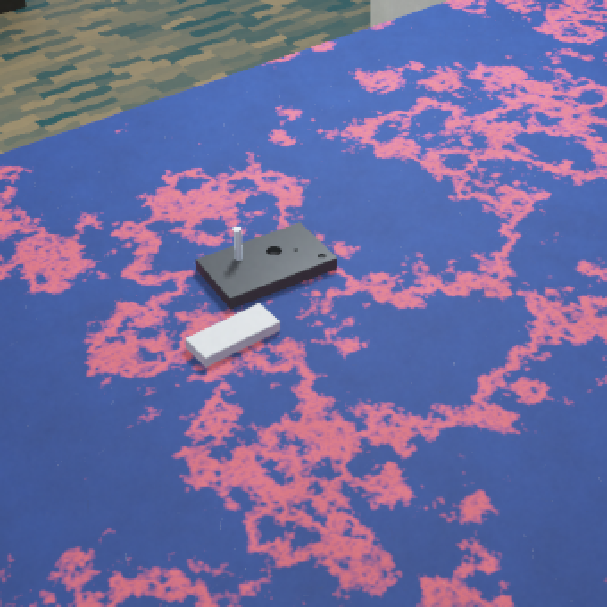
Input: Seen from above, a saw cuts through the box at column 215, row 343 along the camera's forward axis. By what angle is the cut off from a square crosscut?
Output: Around 37 degrees
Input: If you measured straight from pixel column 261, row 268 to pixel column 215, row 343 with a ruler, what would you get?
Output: Around 0.12 meters
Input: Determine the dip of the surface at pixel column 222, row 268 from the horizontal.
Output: Around 0 degrees
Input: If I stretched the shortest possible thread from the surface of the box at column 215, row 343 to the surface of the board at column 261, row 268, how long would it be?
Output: Around 0.02 meters
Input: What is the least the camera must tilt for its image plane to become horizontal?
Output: Around 50 degrees
